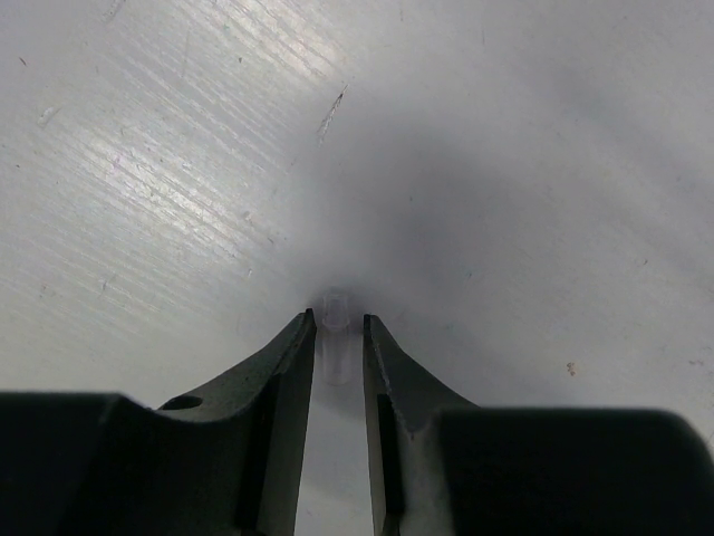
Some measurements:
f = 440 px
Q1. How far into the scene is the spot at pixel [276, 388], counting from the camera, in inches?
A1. 3.5 in.

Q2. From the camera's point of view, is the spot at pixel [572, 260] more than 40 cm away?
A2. Nope.

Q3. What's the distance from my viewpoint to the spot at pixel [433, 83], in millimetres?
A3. 128 mm.

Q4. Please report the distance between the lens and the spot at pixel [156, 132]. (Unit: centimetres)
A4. 13.0 cm.

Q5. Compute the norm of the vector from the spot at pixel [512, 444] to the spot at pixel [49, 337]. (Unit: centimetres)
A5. 16.9 cm.

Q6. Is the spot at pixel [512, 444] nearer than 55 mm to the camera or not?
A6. Yep.

